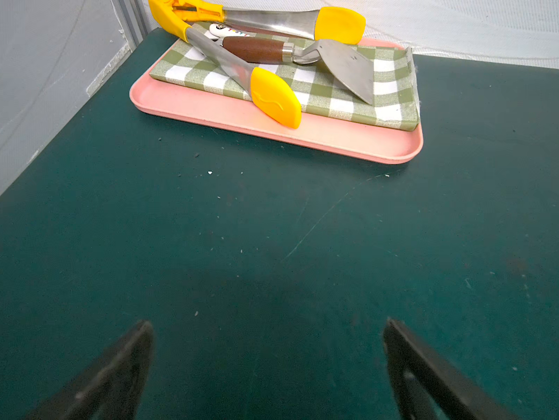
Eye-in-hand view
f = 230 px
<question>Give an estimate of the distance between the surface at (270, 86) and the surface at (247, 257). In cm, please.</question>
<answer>14.9 centimetres</answer>
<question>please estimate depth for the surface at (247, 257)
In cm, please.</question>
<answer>16.9 centimetres</answer>
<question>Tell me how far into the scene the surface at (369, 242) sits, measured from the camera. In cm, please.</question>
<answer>18.0 centimetres</answer>
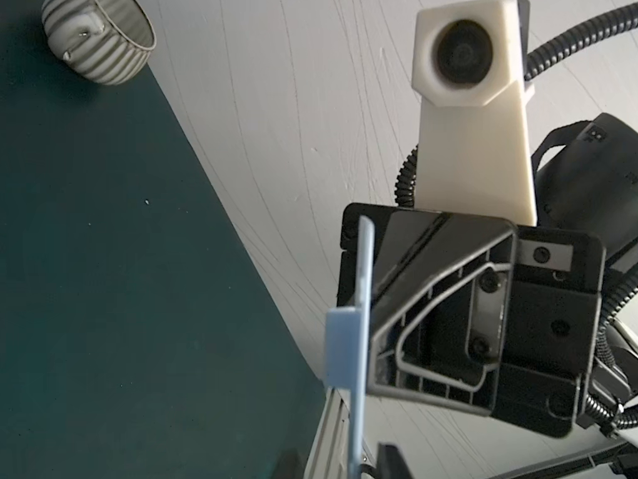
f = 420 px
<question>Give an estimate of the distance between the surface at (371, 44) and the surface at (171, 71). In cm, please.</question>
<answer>30.3 centimetres</answer>
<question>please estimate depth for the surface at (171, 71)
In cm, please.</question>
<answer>64.6 centimetres</answer>
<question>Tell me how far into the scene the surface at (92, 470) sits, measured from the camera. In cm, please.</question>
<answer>30.2 centimetres</answer>
